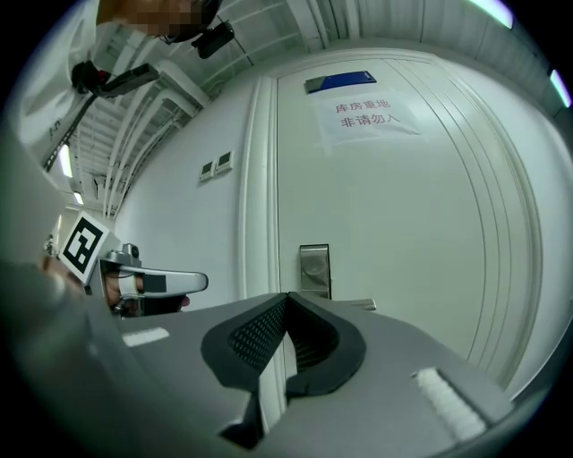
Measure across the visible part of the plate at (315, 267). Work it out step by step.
True size ~ 7.1 cm
Opposite edges: (299, 272), (330, 271)
Apparent size = sqrt((330 - 299)**2 + (272 - 271)**2) = 31 px
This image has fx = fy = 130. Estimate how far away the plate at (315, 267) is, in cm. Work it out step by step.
Depth = focal length * true size / apparent size = 130 * 7.1 / 31 = 29.8 cm
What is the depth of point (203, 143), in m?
0.605
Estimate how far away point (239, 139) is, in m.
0.481
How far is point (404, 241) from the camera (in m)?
0.242
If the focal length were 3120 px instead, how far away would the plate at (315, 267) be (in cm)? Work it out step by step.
Depth = focal length * true size / apparent size = 3120 * 7.1 / 31 = 714.6 cm
